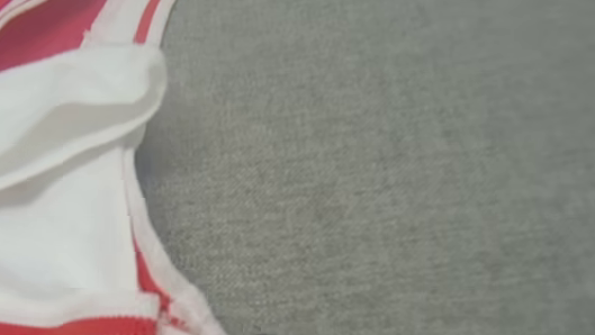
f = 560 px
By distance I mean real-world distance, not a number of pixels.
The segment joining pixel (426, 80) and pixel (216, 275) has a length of 6.4 centimeters.
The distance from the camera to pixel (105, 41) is 16.1 centimeters.
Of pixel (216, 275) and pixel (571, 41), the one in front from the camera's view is pixel (216, 275).
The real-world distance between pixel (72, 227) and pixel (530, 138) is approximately 9.0 centimeters.
